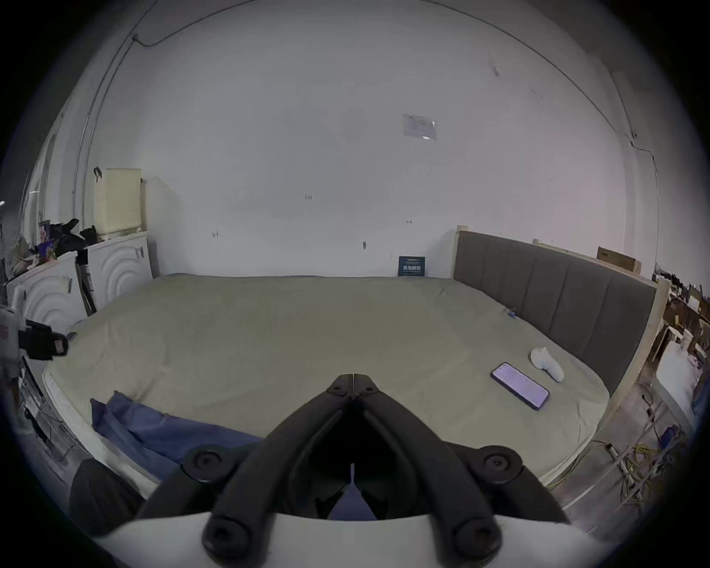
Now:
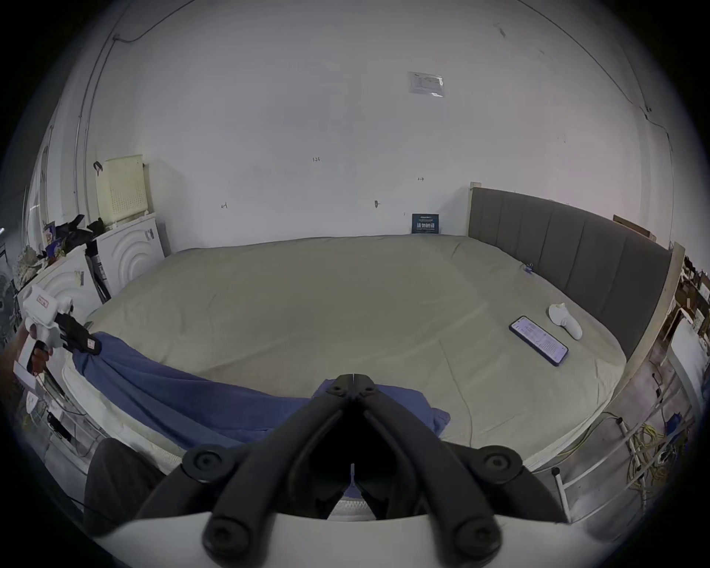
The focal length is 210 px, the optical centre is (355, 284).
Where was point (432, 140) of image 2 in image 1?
[422, 184]
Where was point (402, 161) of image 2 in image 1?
[393, 203]
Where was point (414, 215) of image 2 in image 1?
[401, 258]
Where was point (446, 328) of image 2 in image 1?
[428, 377]
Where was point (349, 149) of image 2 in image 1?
[342, 189]
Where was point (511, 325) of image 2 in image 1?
[493, 372]
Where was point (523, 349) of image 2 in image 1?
[503, 395]
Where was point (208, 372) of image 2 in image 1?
[192, 408]
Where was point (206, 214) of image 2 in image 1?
[197, 240]
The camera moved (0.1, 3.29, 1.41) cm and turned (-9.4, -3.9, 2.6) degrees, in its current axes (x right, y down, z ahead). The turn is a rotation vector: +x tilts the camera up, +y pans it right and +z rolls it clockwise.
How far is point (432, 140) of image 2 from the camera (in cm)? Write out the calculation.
Same point in image 1: (422, 184)
Lens distortion: too large to triangulate
Depth ≈ 99.4 cm
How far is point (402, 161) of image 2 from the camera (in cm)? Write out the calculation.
Same point in image 1: (393, 203)
Lens distortion: too large to triangulate
Depth ≈ 106.1 cm
